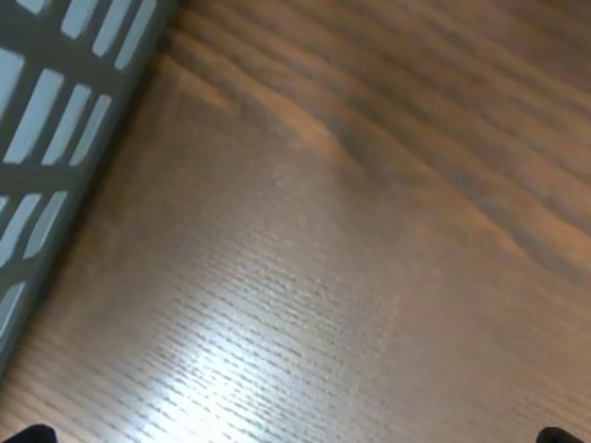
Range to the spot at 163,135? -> 246 mm
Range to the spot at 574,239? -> 233 mm
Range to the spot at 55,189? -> 194 mm
